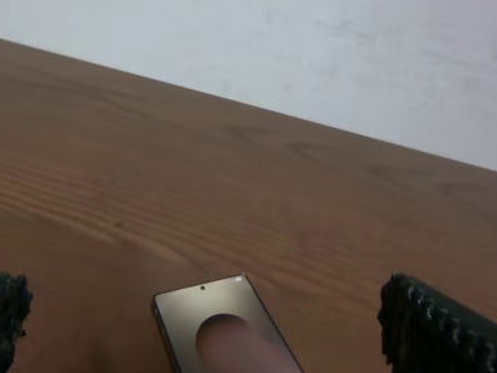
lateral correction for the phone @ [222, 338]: right
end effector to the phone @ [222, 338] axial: 109 millimeters
